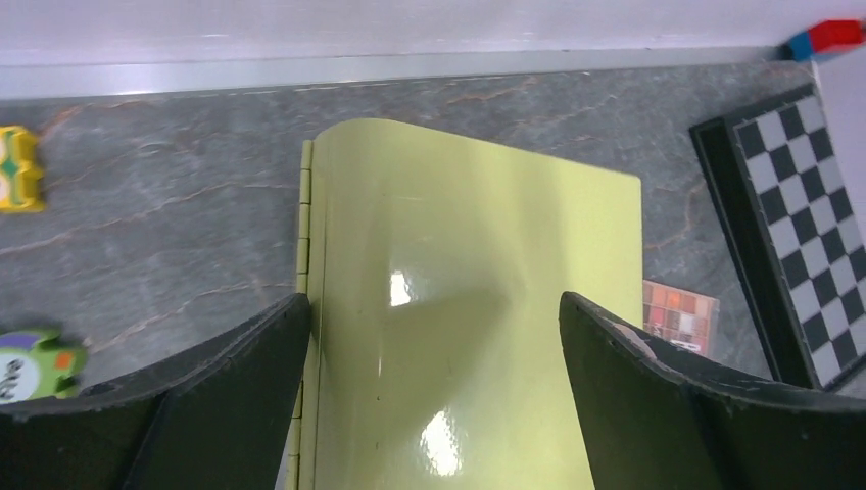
State which side of the image the yellow owl block at (x=19, y=168) should be moved toward to align with the gripper.
Answer:
right
If the yellow owl block at (x=19, y=168) were picked up and set down at the eyeshadow palette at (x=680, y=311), which way would it have moved across the image: left or right?
Answer:
right
Which way does the eyeshadow palette need to move relative to the camera to reach the yellow owl block at (x=19, y=168), farther or closer?
Answer:
closer
Please state whether the eyeshadow palette is down or up from the yellow owl block at (x=19, y=168) in the image frame.
Answer:
down
